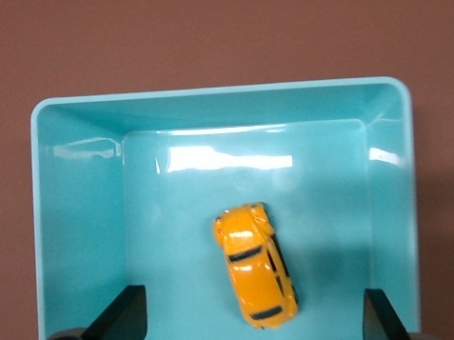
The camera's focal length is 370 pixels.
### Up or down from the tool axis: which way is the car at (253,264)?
Down.

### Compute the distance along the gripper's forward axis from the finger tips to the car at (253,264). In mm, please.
Around 122mm.

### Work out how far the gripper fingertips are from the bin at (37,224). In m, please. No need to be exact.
Around 0.17m.

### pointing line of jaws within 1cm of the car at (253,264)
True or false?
False.

